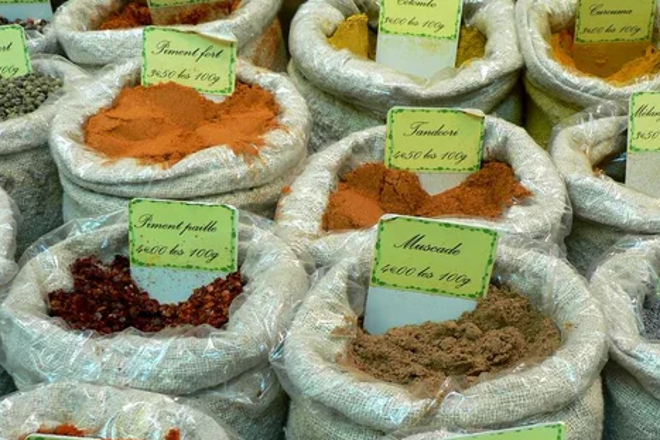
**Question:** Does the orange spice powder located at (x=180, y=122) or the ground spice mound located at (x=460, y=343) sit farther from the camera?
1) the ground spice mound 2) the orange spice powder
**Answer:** 2

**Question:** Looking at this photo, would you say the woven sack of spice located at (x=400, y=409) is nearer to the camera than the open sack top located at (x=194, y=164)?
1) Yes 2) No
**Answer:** 1

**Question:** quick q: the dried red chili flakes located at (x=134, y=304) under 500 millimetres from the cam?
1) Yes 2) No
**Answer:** 2

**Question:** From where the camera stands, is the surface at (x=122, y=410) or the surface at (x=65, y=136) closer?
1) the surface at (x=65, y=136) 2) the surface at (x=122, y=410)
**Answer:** 2

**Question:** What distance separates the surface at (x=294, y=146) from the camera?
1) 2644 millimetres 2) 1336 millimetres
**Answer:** 2

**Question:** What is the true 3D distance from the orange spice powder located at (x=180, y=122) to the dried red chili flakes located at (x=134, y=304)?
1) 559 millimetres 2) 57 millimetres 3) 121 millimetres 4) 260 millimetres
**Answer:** 4

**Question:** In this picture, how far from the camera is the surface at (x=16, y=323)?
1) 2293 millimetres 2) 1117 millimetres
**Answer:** 2

